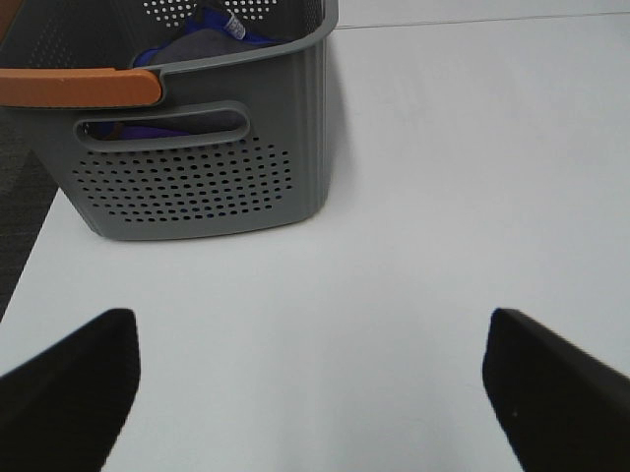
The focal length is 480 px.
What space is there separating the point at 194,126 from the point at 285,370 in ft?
0.630

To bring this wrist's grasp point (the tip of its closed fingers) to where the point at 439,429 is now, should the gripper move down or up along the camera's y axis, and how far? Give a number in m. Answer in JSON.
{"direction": "down", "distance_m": 0.113}

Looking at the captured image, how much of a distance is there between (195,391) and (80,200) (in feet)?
0.590

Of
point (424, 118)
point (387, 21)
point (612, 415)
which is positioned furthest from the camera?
point (387, 21)

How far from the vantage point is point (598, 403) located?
7.9 cm

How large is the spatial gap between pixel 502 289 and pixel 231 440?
0.236m

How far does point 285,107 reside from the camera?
1.093ft

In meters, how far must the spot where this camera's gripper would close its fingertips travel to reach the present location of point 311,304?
0.280

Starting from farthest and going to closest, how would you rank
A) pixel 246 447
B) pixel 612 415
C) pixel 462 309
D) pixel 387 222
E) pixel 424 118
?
pixel 424 118 > pixel 387 222 > pixel 462 309 > pixel 246 447 > pixel 612 415

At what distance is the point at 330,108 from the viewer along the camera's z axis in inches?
21.87

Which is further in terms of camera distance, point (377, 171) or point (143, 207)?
point (377, 171)

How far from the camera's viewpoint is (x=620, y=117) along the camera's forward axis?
51.5 centimetres

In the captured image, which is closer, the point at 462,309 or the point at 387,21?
the point at 462,309

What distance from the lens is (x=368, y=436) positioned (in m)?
0.332

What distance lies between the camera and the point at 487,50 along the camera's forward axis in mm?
603

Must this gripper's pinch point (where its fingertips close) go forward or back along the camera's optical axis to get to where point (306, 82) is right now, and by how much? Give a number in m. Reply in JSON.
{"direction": "forward", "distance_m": 0.203}

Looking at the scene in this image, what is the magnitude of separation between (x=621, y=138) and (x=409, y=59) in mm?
248

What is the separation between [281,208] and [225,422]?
0.174m

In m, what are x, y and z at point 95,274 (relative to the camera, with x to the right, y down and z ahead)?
(-0.191, 0.053, 0.430)

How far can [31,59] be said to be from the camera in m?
0.413

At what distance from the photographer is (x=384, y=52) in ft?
2.026

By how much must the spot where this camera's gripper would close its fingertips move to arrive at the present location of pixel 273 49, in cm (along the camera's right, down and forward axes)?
(-2.4, -13.3, 17.8)

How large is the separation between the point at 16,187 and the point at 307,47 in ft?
5.072

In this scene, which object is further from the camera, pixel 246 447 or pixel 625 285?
pixel 625 285

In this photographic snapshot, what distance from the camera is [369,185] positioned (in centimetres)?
47.6

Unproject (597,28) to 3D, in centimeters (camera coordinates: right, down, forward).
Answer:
(36.0, -23.7, 62.2)

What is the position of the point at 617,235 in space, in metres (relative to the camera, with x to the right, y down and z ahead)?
(0.262, 0.018, 0.422)
